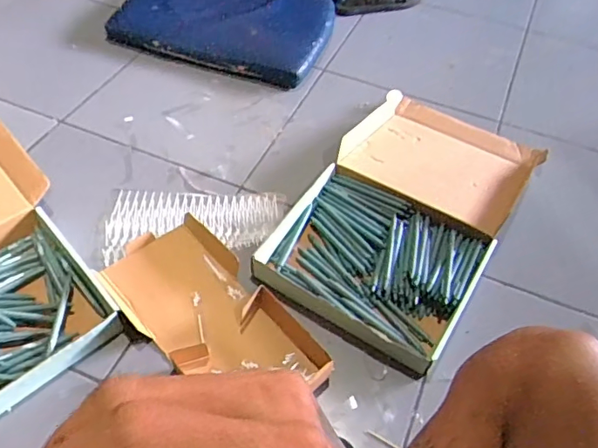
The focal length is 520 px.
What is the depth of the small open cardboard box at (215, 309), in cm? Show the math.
Edge pixels: (165, 233), (315, 390)
Real size ≈ 32.3 cm
Apparent size = √((315 - 165)² + (390 - 233)²) = 217 px
Distance = focal length × real size / apparent size = 520 × 32.3 / 217 = 77.4 cm
